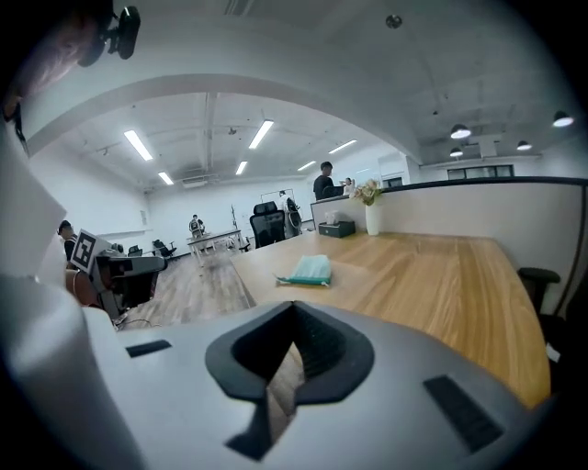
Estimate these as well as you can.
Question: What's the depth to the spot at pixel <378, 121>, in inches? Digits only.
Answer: 71.0

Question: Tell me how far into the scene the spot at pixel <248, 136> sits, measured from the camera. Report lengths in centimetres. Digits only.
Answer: 350.2

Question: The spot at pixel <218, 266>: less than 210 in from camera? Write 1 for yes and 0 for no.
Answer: 1

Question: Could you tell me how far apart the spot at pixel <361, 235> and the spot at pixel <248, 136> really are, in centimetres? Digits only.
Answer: 429.7

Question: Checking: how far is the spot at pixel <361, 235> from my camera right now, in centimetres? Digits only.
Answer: 79.2

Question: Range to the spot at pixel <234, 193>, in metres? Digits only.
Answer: 5.340

